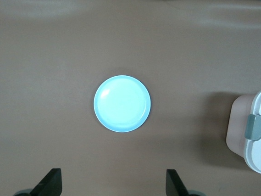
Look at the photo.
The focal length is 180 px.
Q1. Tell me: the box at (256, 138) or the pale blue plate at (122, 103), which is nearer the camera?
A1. the box

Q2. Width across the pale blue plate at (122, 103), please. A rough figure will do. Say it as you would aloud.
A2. nineteen centimetres

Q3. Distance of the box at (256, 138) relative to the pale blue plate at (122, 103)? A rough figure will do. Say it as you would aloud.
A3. thirty-nine centimetres

